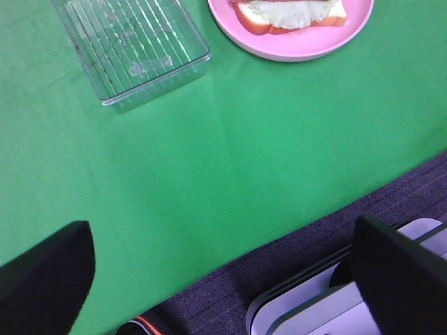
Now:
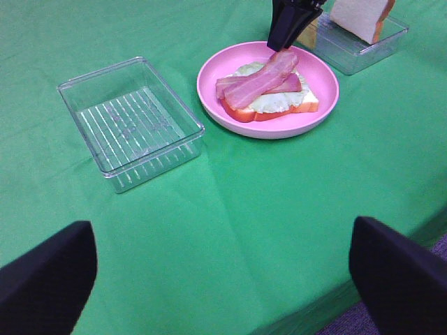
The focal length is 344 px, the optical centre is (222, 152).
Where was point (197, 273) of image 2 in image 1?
[195, 202]
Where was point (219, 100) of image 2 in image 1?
[231, 3]
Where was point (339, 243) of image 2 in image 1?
[333, 184]
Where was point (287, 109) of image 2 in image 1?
[308, 24]
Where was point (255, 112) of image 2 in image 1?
[270, 24]
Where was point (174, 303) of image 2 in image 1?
[173, 228]
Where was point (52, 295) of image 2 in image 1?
on the gripper
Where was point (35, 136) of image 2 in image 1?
[24, 33]
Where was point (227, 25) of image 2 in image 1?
out of view
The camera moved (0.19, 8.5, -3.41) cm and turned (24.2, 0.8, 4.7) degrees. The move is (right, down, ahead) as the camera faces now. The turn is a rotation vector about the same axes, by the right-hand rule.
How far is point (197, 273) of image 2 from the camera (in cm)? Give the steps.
Match in image 1: (195, 202)
Lens distortion: small
With the camera's turn undone = (195, 202) rotated by (-24.2, -0.8, -4.7) degrees = (197, 374)
Shift in y = 374 − 273 = 101 px
Pixels from centre = 374 − 152 = 222 px
Depth = (focal length × move down − pixels from centre × move ahead) / shift = (344 × 8.5 − 222 × (-3.41)) / 101 = (2924 − (-757.02)) / 101 = 3681.02 / 101 = 36.4 cm
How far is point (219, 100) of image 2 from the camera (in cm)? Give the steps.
Match in image 1: (231, 3)
Lens distortion: small
With the camera's turn undone = (231, 3) rotated by (-24.2, -0.8, -4.7) degrees = (220, 157)
Shift in y = 157 − 100 = 57 px
Pixels from centre = 157 − 152 = 5 px
Depth = (focal length × move down − pixels from centre × move ahead) / shift = (344 × 8.5 − 5 × (-3.41)) / 57 = (2924 − (-17.05)) / 57 = 2941.05 / 57 = 51.6 cm
